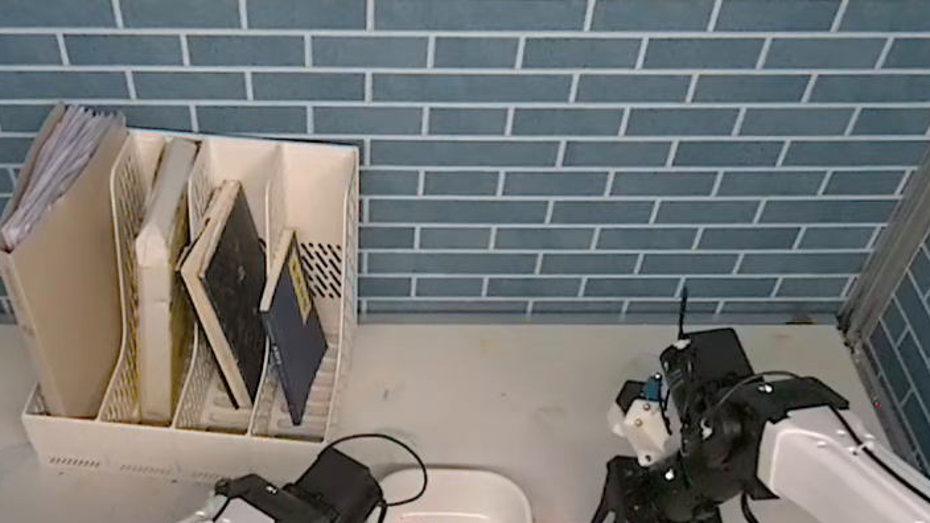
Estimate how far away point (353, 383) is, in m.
1.170
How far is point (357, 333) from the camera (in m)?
1.215
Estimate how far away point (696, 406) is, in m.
0.774
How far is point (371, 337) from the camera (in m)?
1.221
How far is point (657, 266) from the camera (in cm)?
121.4
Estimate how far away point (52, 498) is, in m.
1.077
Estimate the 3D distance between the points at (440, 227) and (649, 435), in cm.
41.2
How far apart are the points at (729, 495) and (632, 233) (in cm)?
49.1
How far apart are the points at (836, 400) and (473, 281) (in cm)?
60.9
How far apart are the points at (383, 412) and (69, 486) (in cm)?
36.6
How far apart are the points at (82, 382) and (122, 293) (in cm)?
10.5
